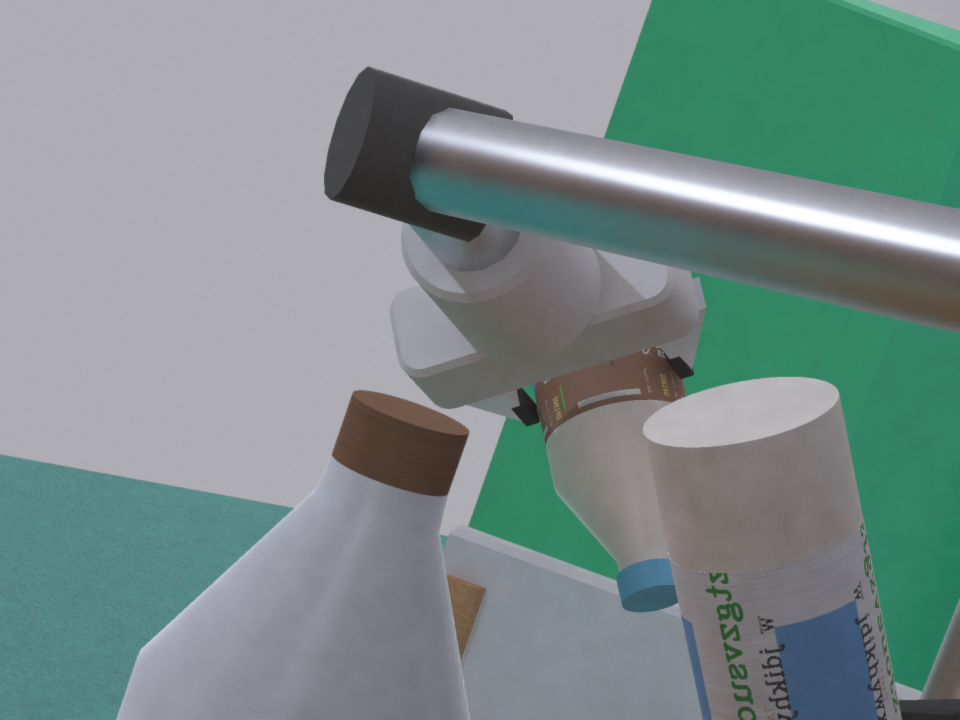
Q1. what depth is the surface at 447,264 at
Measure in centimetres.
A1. 146 cm

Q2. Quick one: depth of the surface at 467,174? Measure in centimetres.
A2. 135 cm

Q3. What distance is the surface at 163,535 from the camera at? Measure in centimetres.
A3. 573 cm

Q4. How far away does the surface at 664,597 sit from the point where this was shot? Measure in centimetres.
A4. 159 cm

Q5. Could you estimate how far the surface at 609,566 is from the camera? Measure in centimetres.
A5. 269 cm

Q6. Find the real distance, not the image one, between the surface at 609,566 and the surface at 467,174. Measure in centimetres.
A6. 136 cm

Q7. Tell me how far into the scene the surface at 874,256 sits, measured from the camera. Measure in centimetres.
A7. 121 cm

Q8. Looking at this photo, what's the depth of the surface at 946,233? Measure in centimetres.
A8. 119 cm

